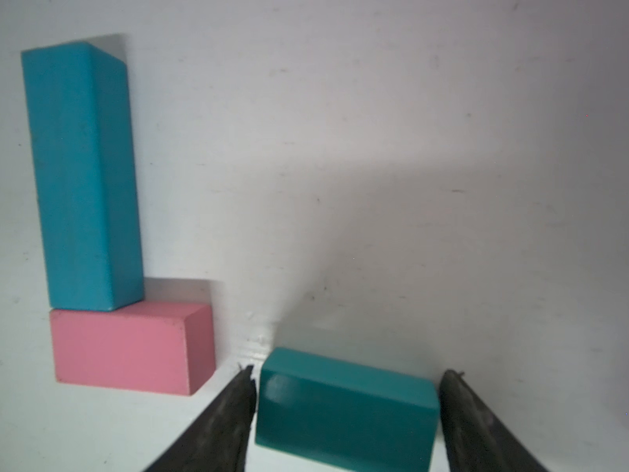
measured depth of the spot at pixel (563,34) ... 73 mm
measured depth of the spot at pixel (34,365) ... 133 mm
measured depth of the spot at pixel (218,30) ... 96 mm
